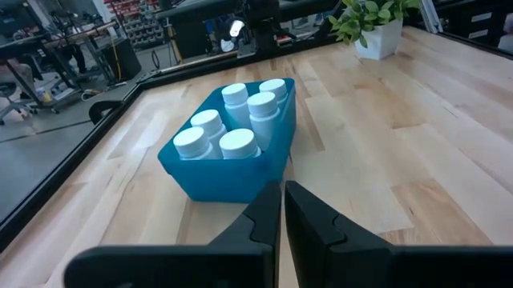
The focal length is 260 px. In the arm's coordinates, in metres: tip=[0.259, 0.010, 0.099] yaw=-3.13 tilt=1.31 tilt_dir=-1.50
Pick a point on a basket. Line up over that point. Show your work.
Basket: at (232, 173)
Where the gripper would land: below the picture
Error right in the picture: about -0.055 m
Error up in the picture: about 0.115 m
Picture right, in the arm's axes = (cos(yaw), sin(yaw)) = (cos(-3.13), sin(-3.13)) = (-1.000, -0.012)
Picture up, in the arm's axes = (-sin(yaw), cos(yaw)) = (0.012, -1.000)
Move = error right * picture right + error up * picture up = -0.055 * (-1.000, -0.012) + 0.115 * (0.012, -1.000) = (0.056, -0.114) m
New position = tip + move = (0.259, 0.010) + (0.056, -0.114) = (0.315, -0.104) m
Distance to move = sqrt(0.056^2 + (-0.114)^2) = 0.127 m
Lined up to begin with (within 0.02 m)? 0.127 >= 0.02, so no
